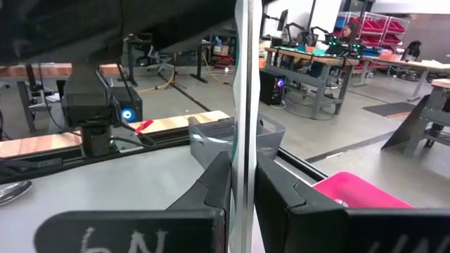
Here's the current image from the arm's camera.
What distance lies between the pink bin at (344, 187) and the tips of the gripper, in cm? Reply in plain English.
=> approx 35.8 cm
